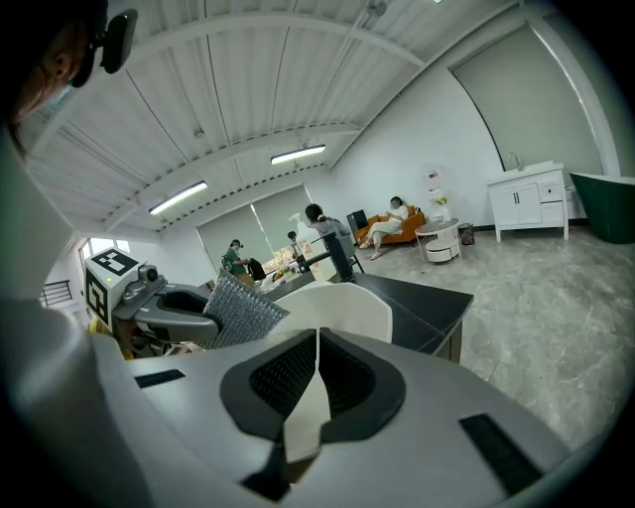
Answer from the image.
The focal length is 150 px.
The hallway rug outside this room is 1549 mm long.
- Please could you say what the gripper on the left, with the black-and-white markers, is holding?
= A grey, textured piece of material
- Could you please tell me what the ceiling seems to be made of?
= The ceiling seems to be made of ridged metal panels painted white.
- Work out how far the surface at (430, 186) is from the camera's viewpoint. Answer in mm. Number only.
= 2066
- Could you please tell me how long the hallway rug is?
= 1549 mm
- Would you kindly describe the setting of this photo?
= It is a spacious indoor room with a grey floor, white walls, a few pieces of furniture and several people.
